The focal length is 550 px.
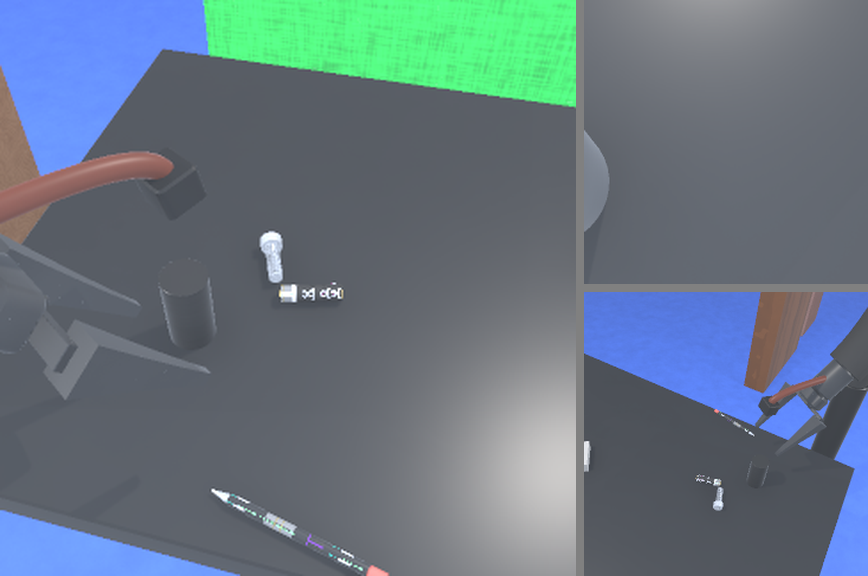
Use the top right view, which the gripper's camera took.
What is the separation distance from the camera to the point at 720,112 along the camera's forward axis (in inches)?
6.72

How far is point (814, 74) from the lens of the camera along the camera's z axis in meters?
0.176

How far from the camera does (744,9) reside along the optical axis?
0.177 meters

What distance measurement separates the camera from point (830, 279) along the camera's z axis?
16.7 cm
